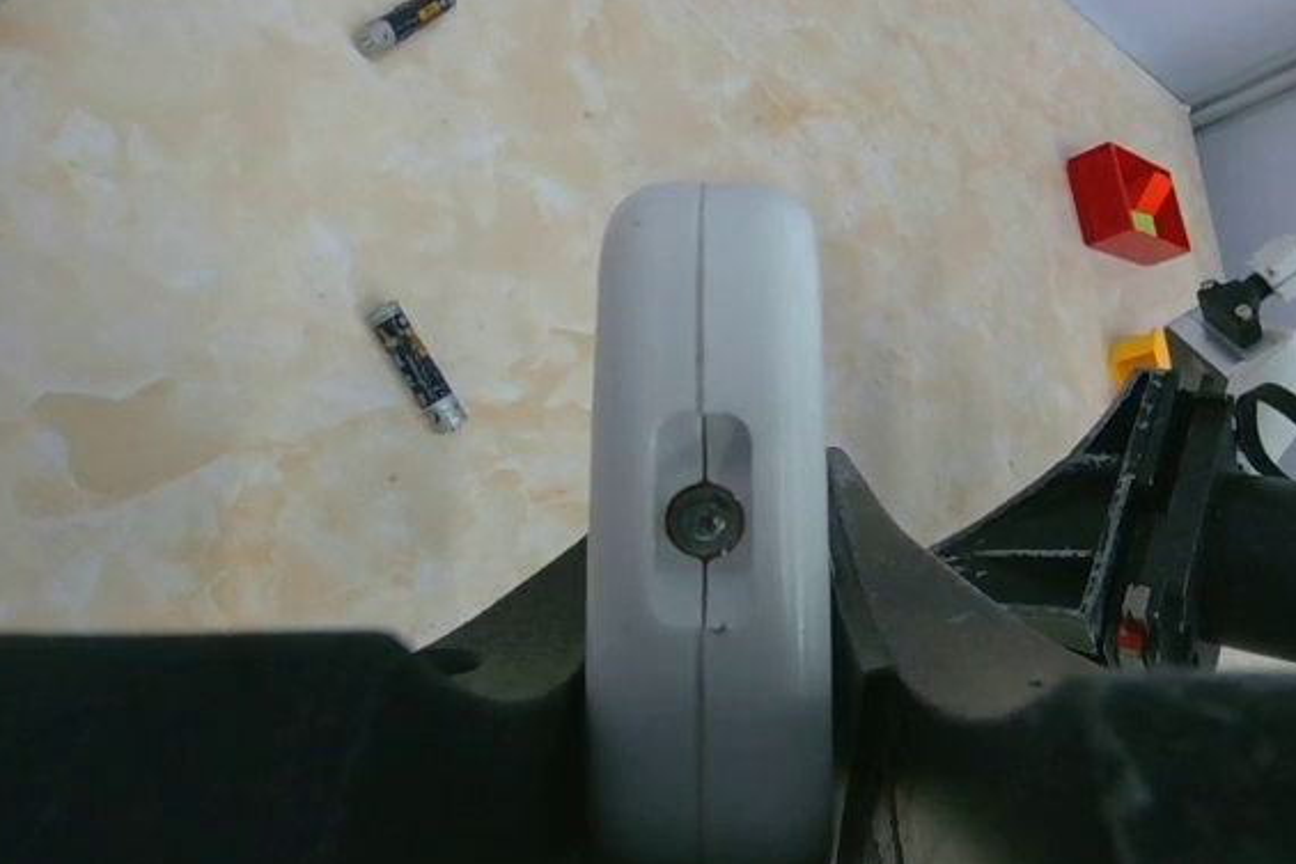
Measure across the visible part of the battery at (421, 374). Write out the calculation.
Real size ≈ 4.2 cm
Endpoints: (380, 308), (455, 429)
Size in the image = √((455 − 380)² + (429 − 308)²) = 142 px
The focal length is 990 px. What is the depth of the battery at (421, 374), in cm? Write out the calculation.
Distance from the camera = focal length × real size / size in the image = 990 × 4.2 / 142 = 29.3 cm
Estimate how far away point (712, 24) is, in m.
0.45
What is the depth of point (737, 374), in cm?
7.0
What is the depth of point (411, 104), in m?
0.33
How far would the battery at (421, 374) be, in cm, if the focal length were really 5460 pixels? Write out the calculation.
Distance from the camera = focal length × real size / size in the image = 5460 × 4.2 / 142 = 161.5 cm
